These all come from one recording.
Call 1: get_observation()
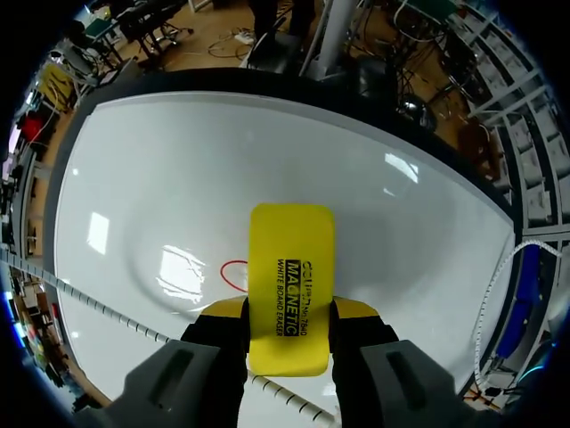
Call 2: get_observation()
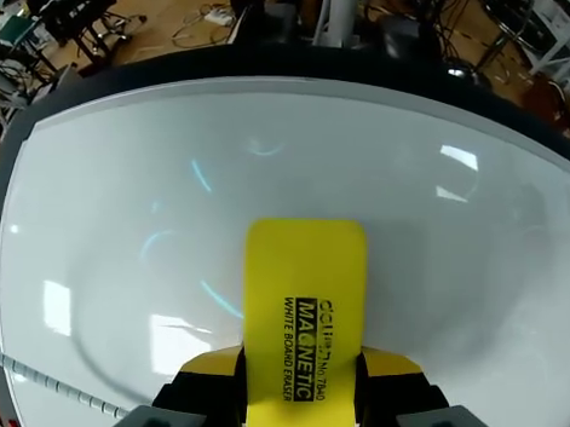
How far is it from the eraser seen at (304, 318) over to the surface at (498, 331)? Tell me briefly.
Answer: approx 13.3 cm
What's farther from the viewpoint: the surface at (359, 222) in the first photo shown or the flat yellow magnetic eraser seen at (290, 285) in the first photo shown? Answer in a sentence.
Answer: It would be the surface at (359, 222) in the first photo shown.
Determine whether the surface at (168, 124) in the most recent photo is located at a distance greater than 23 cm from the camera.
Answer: no
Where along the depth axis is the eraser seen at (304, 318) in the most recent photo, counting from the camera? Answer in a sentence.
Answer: It's roughly 8.6 cm from the lens.
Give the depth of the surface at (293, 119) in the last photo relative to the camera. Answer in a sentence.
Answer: I'd estimate 14.6 cm.
